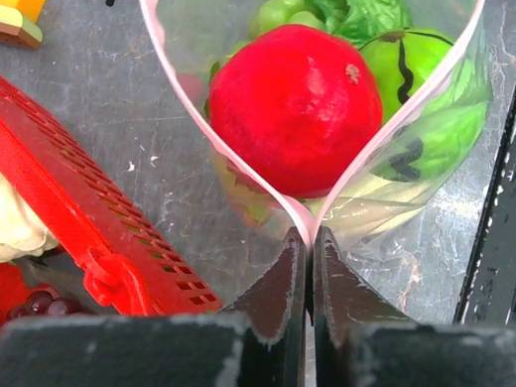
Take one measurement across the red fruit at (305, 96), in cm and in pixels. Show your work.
True span ≈ 6.2 cm
Endpoints: (245, 161), (352, 46)
Span in the image = √((352 - 245)² + (161 - 46)²) = 157 px
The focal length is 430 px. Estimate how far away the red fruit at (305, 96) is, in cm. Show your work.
Distance = focal length · true span / span in the image = 430 · 6.2 / 157 = 17.0 cm
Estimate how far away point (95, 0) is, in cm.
48.3
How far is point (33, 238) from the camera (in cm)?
31.0
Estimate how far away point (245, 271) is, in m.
0.415
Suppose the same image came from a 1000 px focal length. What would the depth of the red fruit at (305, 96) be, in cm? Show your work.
Distance = focal length · true span / span in the image = 1000 · 6.2 / 157 = 39.5 cm
